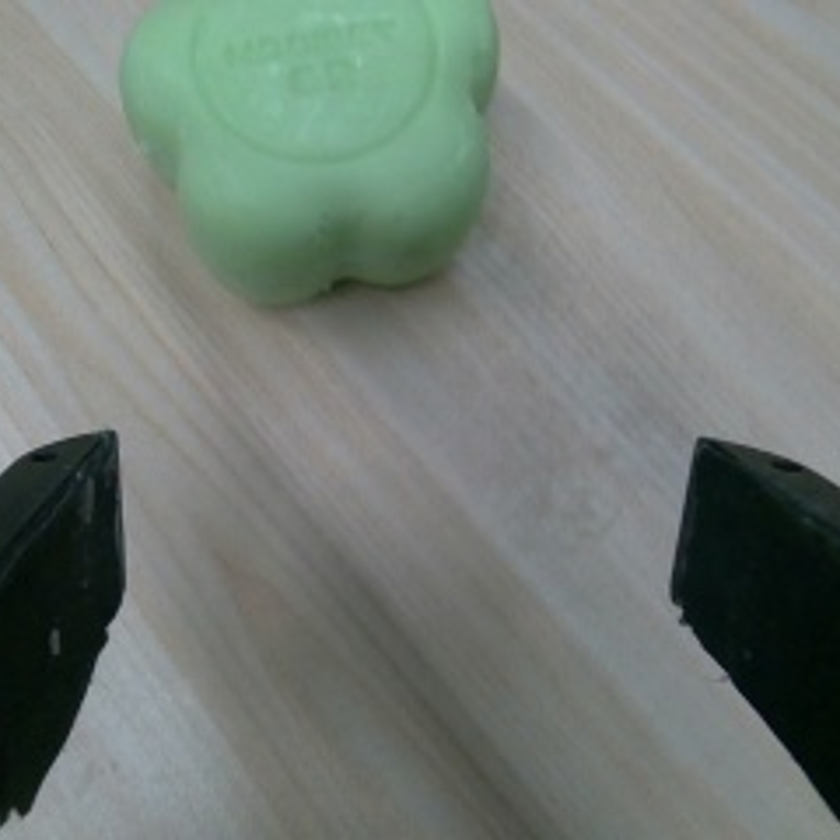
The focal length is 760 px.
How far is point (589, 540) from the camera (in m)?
0.140
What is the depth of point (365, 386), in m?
0.145
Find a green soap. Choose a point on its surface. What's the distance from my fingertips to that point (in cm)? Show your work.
Where the fingertips would meet: pixel (384, 463), depth ≈ 11.2 cm
Green soap: pixel (302, 99), depth ≈ 11.8 cm
Ahead = object depth - fingertip depth = 11.8 - 11.2 = 0.6 cm
Right of the fingertips ≈ -1.2 cm
Down from the fingertips ≈ -5.6 cm
Total distance = sqrt(ahead^2 + right^2 + down^2) = sqrt(0.6^2 + (-1.2)^2 + (-5.6)^2) = 5.8 cm
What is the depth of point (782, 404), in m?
0.145
